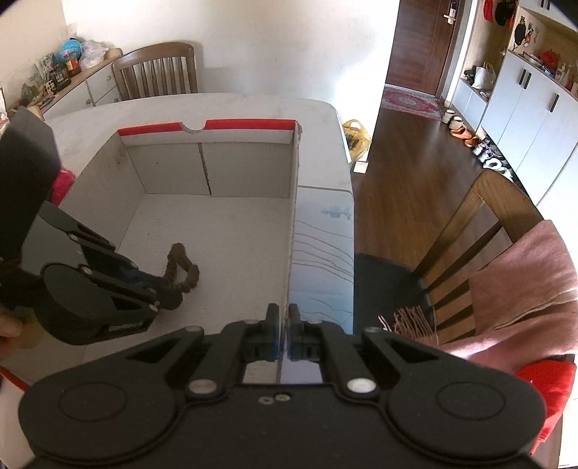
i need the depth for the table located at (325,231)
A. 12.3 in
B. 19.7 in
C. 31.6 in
A. 12.3 in
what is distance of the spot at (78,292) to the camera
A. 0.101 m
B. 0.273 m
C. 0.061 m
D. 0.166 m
A. 0.101 m
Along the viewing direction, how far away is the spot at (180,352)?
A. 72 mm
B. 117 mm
A. 72 mm
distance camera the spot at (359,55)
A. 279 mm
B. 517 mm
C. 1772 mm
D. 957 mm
D. 957 mm
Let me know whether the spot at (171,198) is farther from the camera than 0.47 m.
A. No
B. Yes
A. No
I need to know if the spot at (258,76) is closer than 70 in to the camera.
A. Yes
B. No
A. Yes
